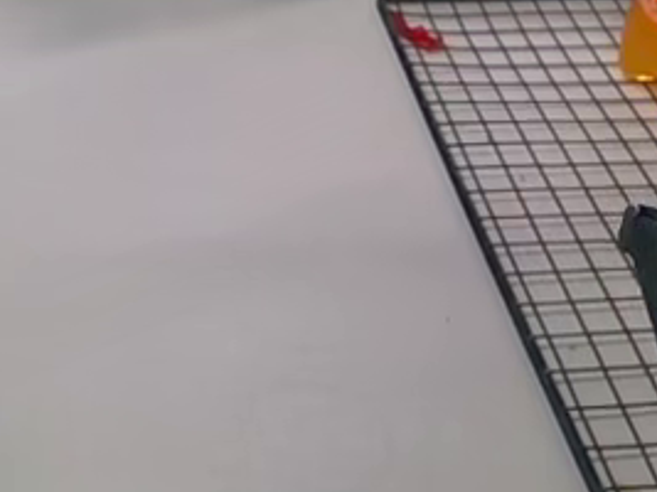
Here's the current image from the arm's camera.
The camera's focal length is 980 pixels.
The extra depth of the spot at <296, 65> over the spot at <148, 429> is five inches.
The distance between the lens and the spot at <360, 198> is thirteen inches.
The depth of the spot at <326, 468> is ten inches.
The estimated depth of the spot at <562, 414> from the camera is eleven inches.
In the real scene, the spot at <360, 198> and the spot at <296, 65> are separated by three inches, point to point.
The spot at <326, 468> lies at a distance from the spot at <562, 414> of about three inches.
